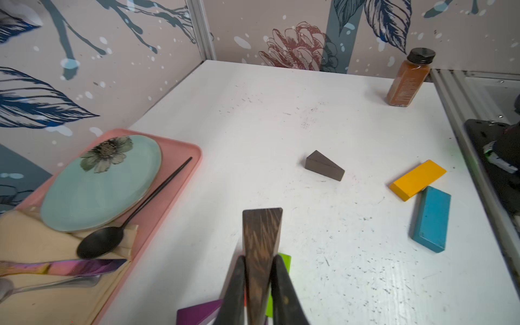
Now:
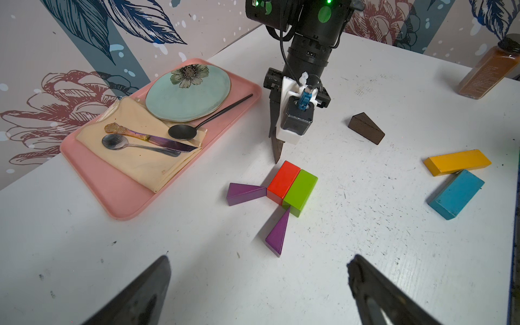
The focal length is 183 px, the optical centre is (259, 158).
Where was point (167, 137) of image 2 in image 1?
[78, 258]
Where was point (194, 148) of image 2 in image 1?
[122, 262]
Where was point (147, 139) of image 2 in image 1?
[46, 270]
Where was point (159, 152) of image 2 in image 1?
[66, 287]
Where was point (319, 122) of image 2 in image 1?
[274, 172]
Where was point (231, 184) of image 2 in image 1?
[179, 312]
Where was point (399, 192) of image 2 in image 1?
[380, 234]
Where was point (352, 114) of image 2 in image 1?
[305, 154]
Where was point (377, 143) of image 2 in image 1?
[339, 179]
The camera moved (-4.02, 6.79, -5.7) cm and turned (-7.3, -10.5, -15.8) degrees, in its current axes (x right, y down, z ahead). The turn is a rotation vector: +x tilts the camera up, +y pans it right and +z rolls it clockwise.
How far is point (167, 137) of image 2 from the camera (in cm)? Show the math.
Match in image 1: (78, 258)
Lens distortion: small, but non-square pixels can throw off triangulation
Estimated depth ≈ 37.2 cm
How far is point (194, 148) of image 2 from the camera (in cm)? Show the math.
Match in image 1: (122, 262)
Lens distortion: small, but non-square pixels can throw off triangulation
Estimated depth ≈ 35.7 cm
